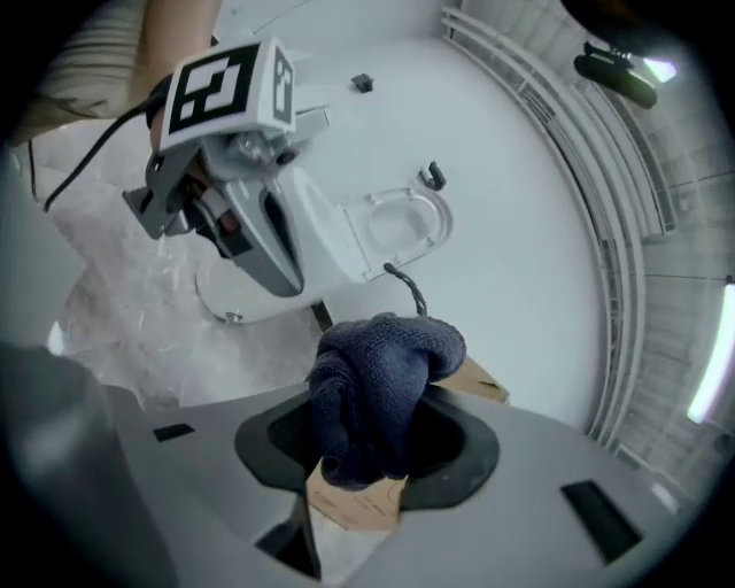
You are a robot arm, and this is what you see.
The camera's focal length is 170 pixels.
From the camera, how far is the bunched dark blue cloth at pixel (385, 379)?
1: 12.2cm
2: 3.8cm
3: 6.8cm
4: 21.9cm
3
What depth does the camera see the point at (324, 247) at?
1: 31.7cm
2: 19.1cm
3: 11.5cm
4: 52.5cm
1
How far does the camera sit from the point at (299, 331)?
1: 87.8cm
2: 52.3cm
1
Find the real distance, not the image one, between the bunched dark blue cloth at pixel (385, 379) and the point at (449, 273).
1: 68.5cm
2: 177.6cm
3: 110.3cm
3
Is the point at (449, 273) at a shallower depth than the point at (284, 364)?
1: Yes
2: No
2
